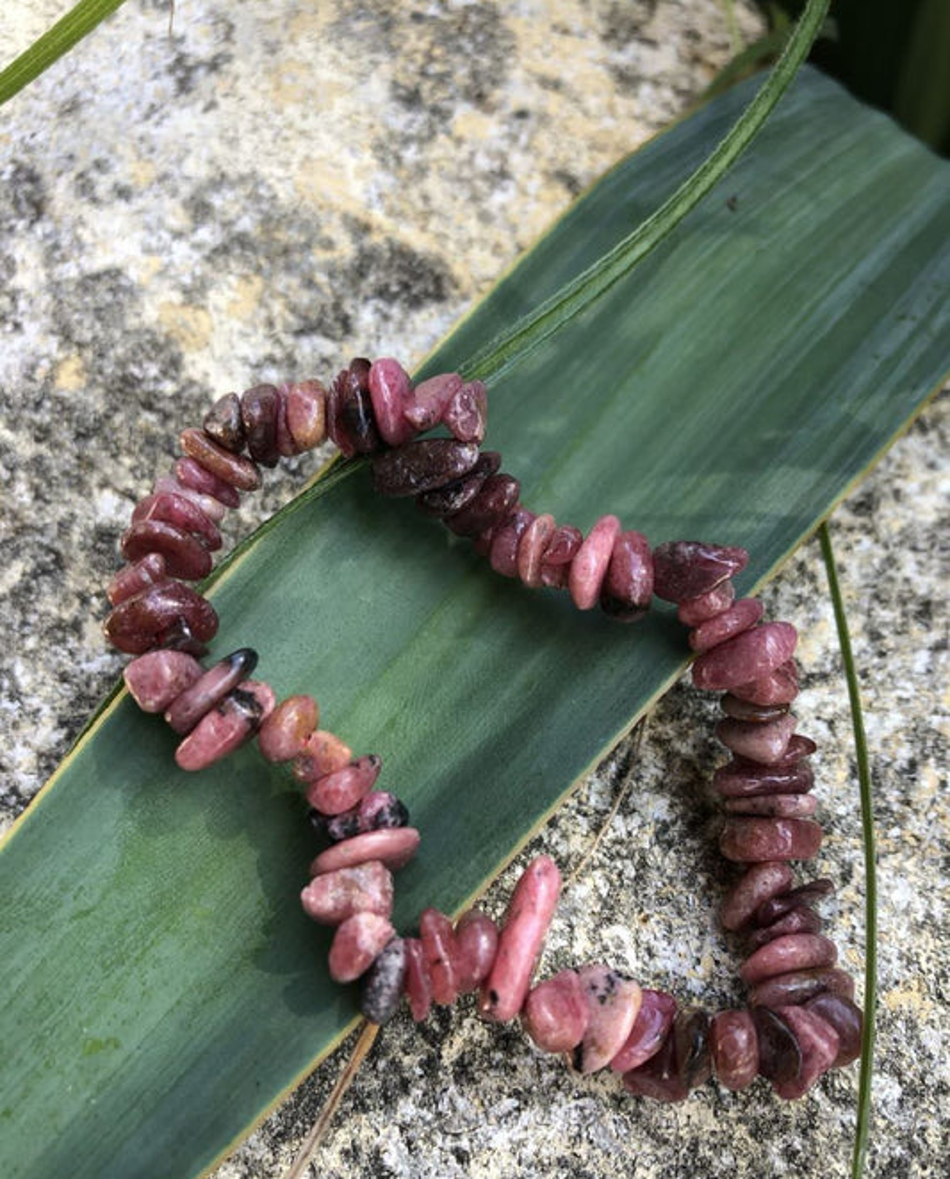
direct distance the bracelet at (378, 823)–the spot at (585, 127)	9cm
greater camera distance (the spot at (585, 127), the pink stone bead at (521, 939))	the spot at (585, 127)
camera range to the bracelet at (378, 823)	15cm
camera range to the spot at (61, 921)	15cm
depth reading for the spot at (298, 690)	16cm
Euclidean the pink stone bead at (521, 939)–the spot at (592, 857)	2cm
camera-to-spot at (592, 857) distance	17cm
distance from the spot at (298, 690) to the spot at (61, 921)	3cm
